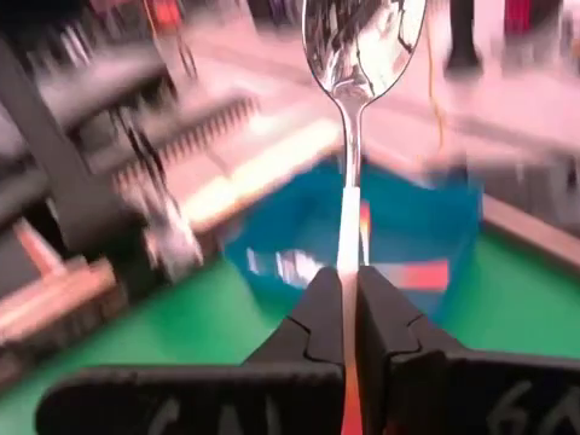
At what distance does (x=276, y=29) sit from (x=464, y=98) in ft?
9.675

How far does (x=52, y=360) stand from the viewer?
0.500 meters

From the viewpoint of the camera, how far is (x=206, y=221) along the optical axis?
610mm

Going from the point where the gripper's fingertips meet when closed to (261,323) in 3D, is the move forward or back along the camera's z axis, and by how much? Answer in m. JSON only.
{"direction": "forward", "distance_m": 0.348}

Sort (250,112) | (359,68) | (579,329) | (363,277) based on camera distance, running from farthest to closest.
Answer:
(250,112)
(579,329)
(359,68)
(363,277)

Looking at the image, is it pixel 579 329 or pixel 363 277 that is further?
pixel 579 329

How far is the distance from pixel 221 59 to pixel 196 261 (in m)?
4.144

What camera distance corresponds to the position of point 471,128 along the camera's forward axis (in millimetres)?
2102

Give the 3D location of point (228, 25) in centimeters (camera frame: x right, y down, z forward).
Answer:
(-80.4, -252.6, 519.7)

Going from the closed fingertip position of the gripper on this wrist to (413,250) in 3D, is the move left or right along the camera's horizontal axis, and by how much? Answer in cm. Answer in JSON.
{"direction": "right", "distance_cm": 13.7}

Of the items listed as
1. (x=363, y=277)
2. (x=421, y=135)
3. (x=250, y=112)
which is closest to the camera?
(x=363, y=277)

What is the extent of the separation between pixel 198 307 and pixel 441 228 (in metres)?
0.320

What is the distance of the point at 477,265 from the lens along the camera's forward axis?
1.424 ft

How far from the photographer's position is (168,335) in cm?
48.1

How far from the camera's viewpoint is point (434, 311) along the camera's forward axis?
0.354 m

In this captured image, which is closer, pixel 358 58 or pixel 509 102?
pixel 358 58

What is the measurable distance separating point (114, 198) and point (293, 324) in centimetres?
44.7

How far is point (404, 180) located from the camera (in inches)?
18.69

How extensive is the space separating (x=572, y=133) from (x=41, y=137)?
7.145 ft

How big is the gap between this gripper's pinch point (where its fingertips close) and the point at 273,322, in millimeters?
360

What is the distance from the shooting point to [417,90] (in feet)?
8.542

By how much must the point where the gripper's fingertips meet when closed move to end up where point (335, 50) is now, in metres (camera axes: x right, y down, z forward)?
(0.002, -0.074, 0.020)

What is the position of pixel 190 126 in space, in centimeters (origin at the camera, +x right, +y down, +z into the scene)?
(-79.2, -72.5, 314.6)

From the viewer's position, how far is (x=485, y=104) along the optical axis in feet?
7.392

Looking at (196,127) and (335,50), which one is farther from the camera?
(196,127)

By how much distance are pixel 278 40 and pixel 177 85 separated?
1.194 meters

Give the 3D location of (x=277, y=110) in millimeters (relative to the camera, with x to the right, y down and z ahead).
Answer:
(-93, -791, 2923)
